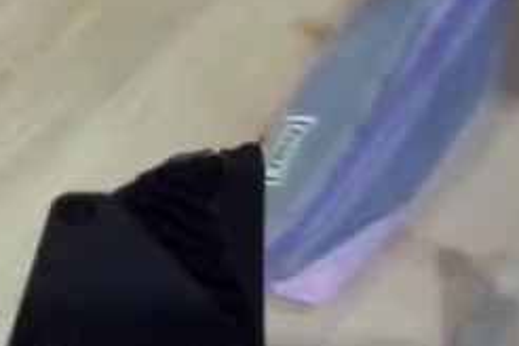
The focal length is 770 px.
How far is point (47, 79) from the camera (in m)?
0.45
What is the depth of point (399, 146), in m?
0.35
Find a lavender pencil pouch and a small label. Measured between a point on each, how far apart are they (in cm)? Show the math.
Lavender pencil pouch: at (399, 81), depth ~ 35.6 cm
Small label: at (300, 123), depth ~ 38.2 cm
Difference across the image ~ 4.9 cm
Depth difference = 38.2 - 35.6 = 2.6 cm
Distance = sqrt(difference across the image**2 + depth difference**2) = sqrt(4.9**2 + 2.6**2) = 5.5 cm
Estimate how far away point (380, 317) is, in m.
0.41
